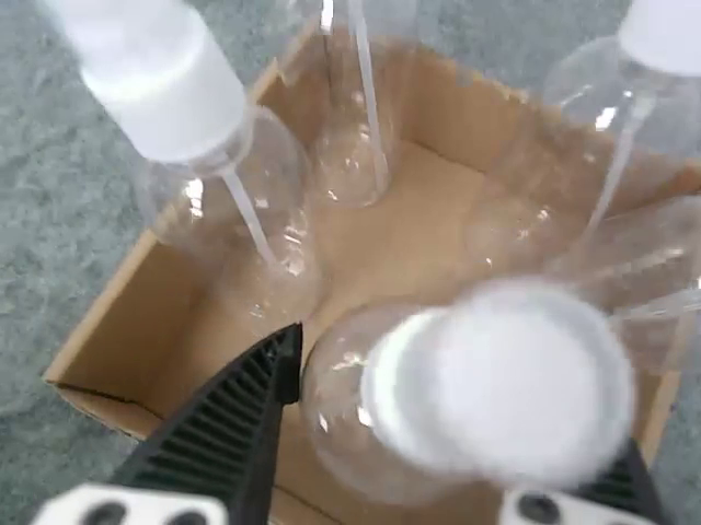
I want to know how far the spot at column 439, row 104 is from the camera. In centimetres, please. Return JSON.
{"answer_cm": 25.3}

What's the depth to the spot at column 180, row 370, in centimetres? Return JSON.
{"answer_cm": 22.9}

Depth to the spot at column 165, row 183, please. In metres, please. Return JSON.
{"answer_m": 0.132}

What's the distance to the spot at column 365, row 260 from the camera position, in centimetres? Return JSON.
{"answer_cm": 26.8}

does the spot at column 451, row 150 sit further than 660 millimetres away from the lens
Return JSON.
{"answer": false}

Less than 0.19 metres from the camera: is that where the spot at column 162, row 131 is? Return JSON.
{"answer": true}

